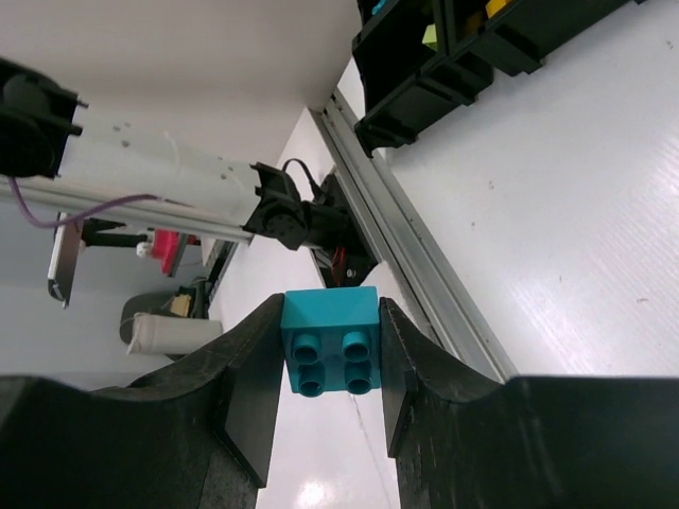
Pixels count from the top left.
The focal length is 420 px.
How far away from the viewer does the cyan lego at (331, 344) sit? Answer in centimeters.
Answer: 13 cm
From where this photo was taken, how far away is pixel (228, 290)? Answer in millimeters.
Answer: 979 mm
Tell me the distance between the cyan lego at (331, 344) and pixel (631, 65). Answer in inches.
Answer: 13 in
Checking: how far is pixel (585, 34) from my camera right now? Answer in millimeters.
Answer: 337 mm
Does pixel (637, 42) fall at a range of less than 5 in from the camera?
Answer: no
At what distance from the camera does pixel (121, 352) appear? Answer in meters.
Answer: 2.60 m
